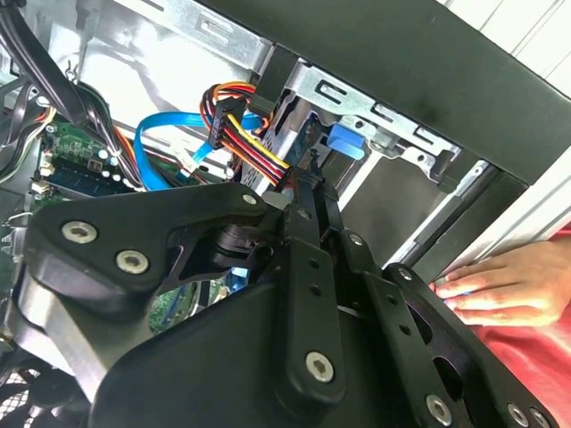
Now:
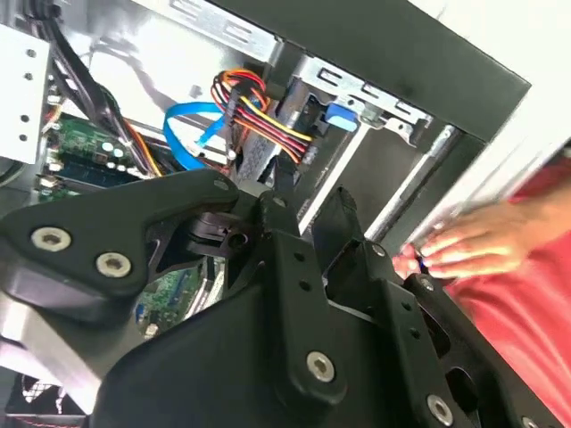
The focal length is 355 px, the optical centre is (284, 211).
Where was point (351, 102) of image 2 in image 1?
[359, 125]
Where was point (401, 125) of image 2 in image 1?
[422, 156]
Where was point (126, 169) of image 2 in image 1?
[121, 180]
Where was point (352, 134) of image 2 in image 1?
[360, 162]
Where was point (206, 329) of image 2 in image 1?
on the gripper
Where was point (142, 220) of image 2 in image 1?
on the gripper
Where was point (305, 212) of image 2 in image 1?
hidden
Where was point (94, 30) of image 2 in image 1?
[84, 28]
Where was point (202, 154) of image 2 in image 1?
[202, 168]
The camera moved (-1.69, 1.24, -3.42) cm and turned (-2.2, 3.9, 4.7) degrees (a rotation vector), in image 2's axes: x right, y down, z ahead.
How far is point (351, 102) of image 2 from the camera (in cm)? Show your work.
Match in image 1: (359, 125)
Lens distortion: small
Without the rotation = (359, 125) rotated by (2.2, -3.9, -4.7) degrees = (327, 107)
Disparity in x = 327 - 351 = -24 px
Pixels from centre = 327 - 284 = 43 px
Depth = (focal length × move right - pixels from centre × move ahead) / disparity = (355 × (-1.69) - 43 × (-3.42)) / (-24) = (-599.95 - (-147.06)) / (-24) = -452.89 / (-24) = 18.9 cm
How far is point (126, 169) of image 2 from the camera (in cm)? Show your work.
Match in image 1: (121, 180)
Lens distortion: small
Without the rotation = (121, 180) rotated by (2.2, -3.9, -4.7) degrees = (87, 180)
Disparity in x = 87 - 126 = -39 px
Pixels from centre = 87 - 284 = -197 px
Depth = (focal length × move right - pixels from centre × move ahead) / disparity = (355 × (-1.69) - (-197) × (-3.42)) / (-39) = (-599.95 - 673.74) / (-39) = -1273.69 / (-39) = 32.7 cm
